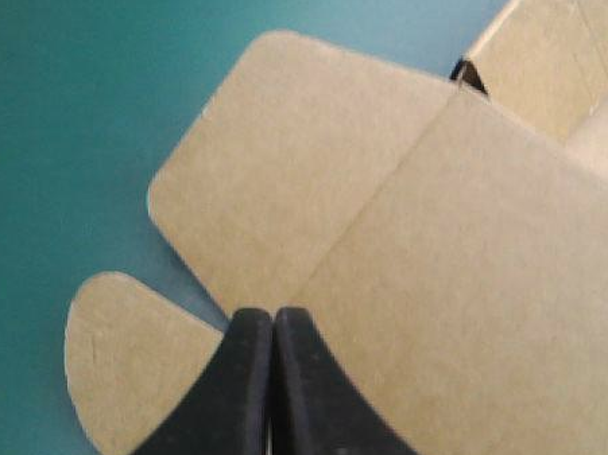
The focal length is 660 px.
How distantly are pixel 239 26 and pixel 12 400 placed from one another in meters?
0.27

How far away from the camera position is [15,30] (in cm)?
43.0

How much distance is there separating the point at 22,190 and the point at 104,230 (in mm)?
59

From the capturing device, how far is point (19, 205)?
400mm

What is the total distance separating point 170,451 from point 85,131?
0.37 meters

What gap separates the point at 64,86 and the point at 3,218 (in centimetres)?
9.4

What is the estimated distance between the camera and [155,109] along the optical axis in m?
0.42

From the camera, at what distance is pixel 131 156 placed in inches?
16.23

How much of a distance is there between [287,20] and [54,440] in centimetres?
29.6

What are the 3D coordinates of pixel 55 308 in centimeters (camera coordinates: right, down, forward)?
(-14.4, 4.7, 38.5)

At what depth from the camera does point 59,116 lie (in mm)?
416

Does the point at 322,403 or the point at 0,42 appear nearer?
the point at 322,403

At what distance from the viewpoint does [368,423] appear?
0.09 m

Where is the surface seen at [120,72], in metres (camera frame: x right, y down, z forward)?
(-0.120, -0.102, 0.426)

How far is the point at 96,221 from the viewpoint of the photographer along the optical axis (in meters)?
0.40

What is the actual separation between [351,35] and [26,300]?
26.5cm

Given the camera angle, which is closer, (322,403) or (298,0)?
(322,403)

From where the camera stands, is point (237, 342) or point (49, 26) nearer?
point (237, 342)

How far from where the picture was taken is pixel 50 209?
40.0cm

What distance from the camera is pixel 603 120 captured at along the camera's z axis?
0.43 m

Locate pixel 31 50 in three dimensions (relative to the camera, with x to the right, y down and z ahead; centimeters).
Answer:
(-18.0, -11.7, 42.7)
